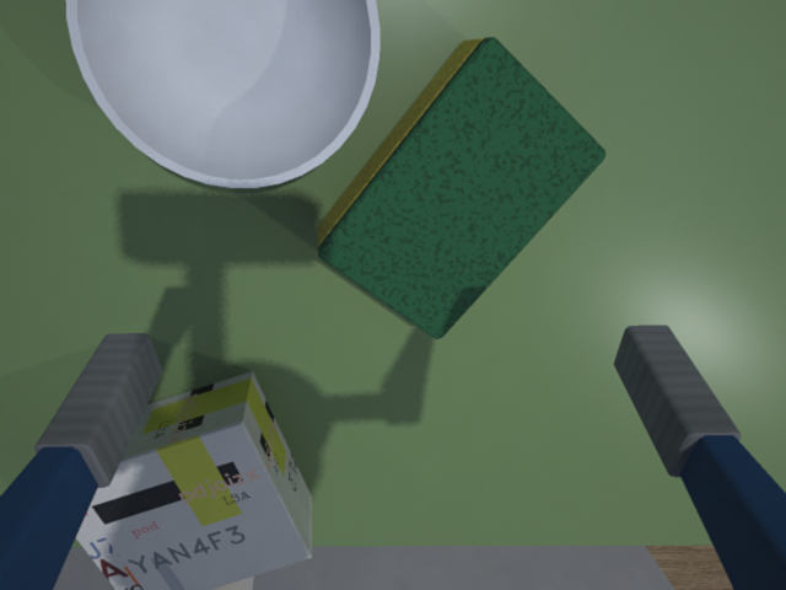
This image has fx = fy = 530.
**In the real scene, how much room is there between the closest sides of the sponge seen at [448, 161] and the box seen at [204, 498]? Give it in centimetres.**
7.1

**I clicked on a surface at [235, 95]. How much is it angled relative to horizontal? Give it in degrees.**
0

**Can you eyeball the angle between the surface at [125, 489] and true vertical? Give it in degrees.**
90

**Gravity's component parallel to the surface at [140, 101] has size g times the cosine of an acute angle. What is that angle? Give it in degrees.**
34

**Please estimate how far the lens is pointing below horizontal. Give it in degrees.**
65

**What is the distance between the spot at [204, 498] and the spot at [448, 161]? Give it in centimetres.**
16.7

